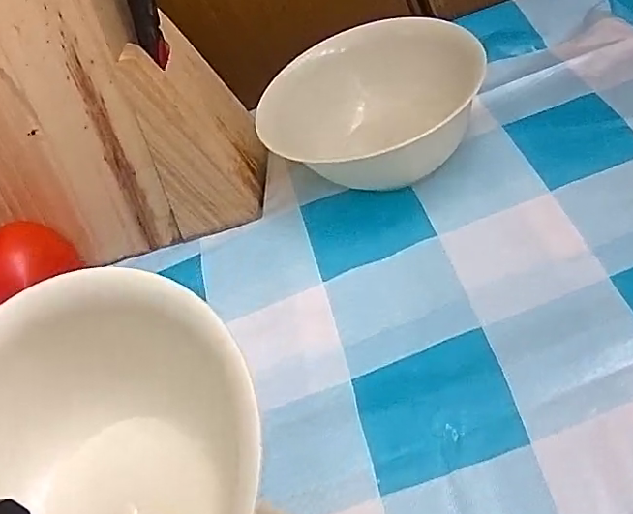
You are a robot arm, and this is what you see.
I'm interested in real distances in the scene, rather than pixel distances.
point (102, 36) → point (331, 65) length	0.128 meters.
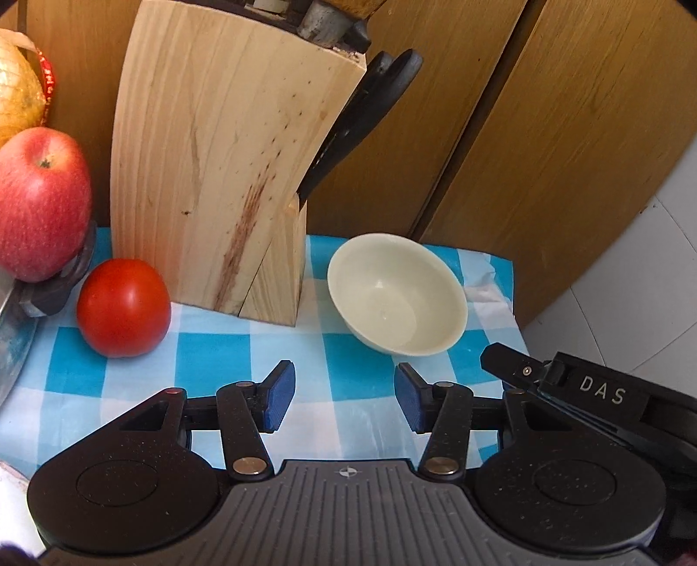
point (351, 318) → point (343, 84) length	0.176 meters.
